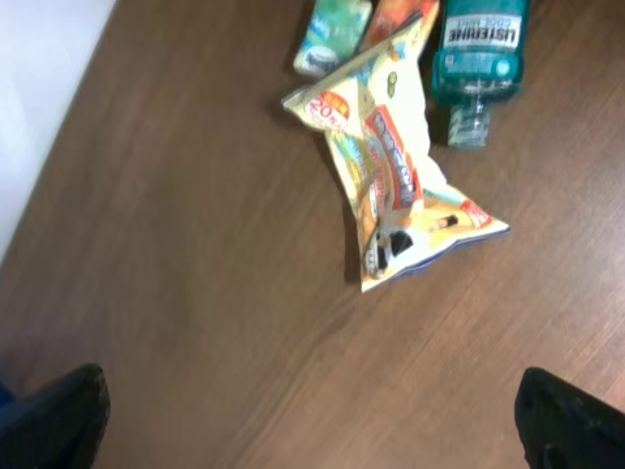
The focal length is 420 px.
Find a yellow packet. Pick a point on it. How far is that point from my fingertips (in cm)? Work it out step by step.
Where the fingertips would meet: at (309, 388), depth ≈ 9.5 cm
Yellow packet: at (419, 219), depth ≈ 31.6 cm
Forward = object depth - fingertip depth = 31.6 - 9.5 = 22.1 cm
Right of the fingertips ≈ 8.2 cm
Down from the fingertips ≈ -4.5 cm
Total distance = √(forward² + right² + down²) = √(22.1² + 8.2² + (-4.5)²) = 24.0 cm
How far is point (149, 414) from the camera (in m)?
0.496
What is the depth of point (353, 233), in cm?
41.7
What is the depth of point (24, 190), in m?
0.531
